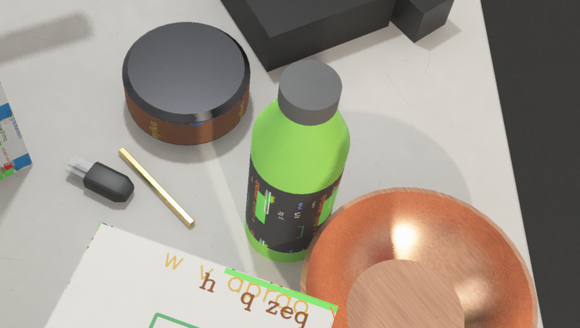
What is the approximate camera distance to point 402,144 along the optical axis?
52.8 cm

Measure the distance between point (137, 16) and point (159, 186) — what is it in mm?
150

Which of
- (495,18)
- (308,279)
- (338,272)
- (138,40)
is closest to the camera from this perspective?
(308,279)

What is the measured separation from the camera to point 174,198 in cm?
49.1

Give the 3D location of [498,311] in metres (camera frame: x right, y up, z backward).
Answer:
(0.124, -0.088, -0.449)

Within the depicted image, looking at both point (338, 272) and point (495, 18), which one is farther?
point (495, 18)

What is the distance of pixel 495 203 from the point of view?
0.510m

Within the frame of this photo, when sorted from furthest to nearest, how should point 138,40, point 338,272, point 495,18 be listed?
point 495,18 > point 138,40 > point 338,272

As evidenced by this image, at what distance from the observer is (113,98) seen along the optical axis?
527 millimetres

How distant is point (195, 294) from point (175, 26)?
0.278 metres

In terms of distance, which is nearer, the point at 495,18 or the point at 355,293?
the point at 355,293

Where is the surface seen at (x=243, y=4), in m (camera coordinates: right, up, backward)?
(-0.033, 0.114, -0.540)

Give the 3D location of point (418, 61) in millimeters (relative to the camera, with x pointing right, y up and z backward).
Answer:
(96, 77, -568)

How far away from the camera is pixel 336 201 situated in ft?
1.642

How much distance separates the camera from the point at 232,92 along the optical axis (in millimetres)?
495

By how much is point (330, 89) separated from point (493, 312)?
0.185 m

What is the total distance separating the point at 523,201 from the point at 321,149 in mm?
1297

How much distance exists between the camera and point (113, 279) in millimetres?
286

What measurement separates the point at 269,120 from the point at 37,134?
203mm

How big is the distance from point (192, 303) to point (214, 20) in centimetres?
33.0

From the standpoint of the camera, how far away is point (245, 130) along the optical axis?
523mm

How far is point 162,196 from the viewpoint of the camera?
19.17 inches
